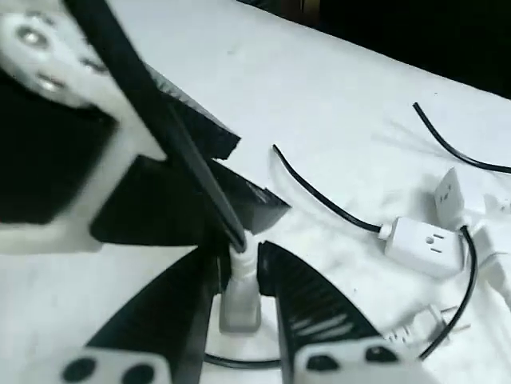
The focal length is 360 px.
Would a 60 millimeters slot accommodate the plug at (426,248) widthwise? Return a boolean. True
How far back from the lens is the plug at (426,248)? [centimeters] 24.4 centimeters from the camera.
